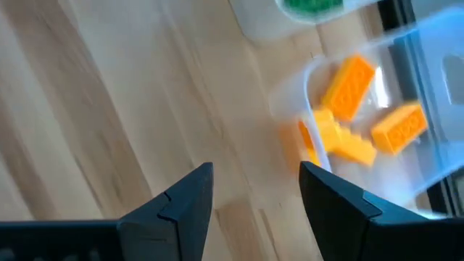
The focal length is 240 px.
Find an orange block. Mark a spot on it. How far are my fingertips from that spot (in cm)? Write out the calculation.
Where the fingertips would meet: at (258, 171), depth: about 10.9 cm
Orange block: at (403, 125), depth: about 27.8 cm
Ahead = object depth - fingertip depth = 27.8 - 10.9 = 16.9 cm
Right of the fingertips: about 19.0 cm
Down from the fingertips: about -2.5 cm
Distance = sqrt(ahead^2 + right^2 + down^2) = sqrt(16.9^2 + 19.0^2 + (-2.5)^2) = 25.6 cm
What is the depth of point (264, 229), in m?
0.250
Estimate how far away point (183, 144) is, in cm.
22.1
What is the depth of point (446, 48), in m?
0.292
